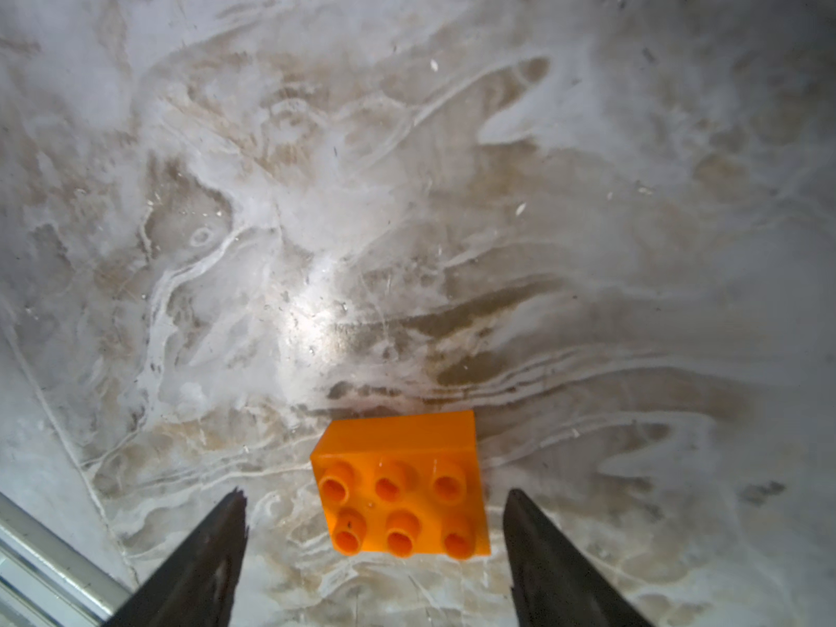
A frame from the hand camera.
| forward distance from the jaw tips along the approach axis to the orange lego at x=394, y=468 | 0.2 inches |
